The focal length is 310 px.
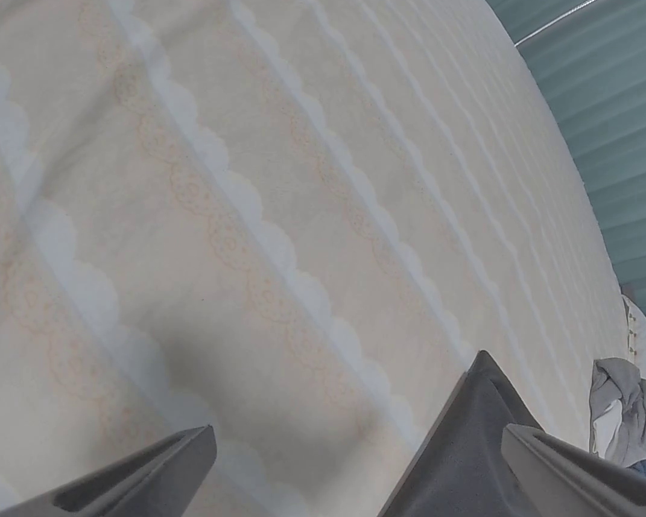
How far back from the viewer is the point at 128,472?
60 millimetres

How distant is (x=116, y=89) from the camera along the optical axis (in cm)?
12.1

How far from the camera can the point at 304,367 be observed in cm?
13.9

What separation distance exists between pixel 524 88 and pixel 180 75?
899 millimetres

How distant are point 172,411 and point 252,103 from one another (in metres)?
0.155

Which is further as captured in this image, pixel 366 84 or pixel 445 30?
pixel 445 30

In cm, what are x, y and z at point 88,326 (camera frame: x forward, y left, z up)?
(9.5, 8.3, -2.2)

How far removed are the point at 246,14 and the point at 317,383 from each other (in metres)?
0.231

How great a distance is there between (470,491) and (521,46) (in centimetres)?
166.8

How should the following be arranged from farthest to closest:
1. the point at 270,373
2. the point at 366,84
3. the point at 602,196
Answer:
the point at 602,196 > the point at 366,84 > the point at 270,373

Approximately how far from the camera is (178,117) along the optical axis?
0.451ft

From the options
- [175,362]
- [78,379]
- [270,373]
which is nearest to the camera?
[78,379]

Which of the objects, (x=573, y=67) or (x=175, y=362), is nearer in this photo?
(x=175, y=362)

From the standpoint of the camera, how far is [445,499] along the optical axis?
5.75 inches

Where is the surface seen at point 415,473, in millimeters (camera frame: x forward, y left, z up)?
(146, -49, -120)

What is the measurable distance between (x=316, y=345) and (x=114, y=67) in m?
0.165

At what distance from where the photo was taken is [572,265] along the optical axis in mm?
476

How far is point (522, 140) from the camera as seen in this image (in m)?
0.466

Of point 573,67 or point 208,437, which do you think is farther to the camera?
point 573,67

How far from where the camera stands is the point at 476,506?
156 millimetres

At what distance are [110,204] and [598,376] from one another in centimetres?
71.8

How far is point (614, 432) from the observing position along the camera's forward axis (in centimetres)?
35.2

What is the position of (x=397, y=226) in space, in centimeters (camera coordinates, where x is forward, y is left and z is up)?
(20.4, -4.9, 2.2)
